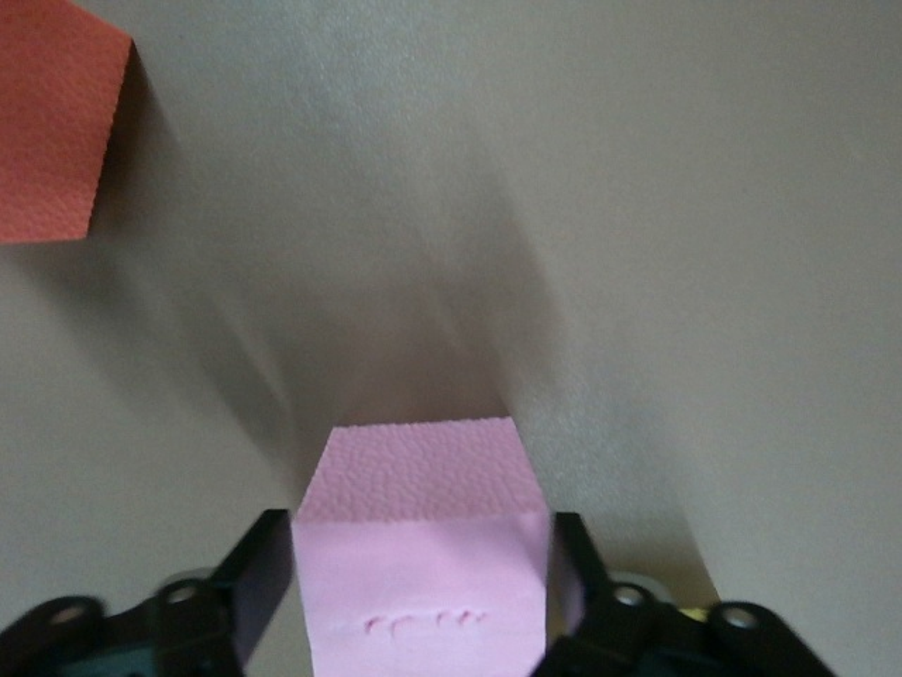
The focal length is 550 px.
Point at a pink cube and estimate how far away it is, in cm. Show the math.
Pixel: (420, 528)
Edge pixels: (295, 547), (547, 547)
Span in the image = 547 - 295 = 252 px
Actual span: about 6.0 cm
Depth = focal length * actual span / span in the image = 550 * 6.0 / 252 = 13.1 cm
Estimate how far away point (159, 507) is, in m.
0.188
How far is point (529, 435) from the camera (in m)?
0.188
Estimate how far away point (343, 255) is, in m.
0.171
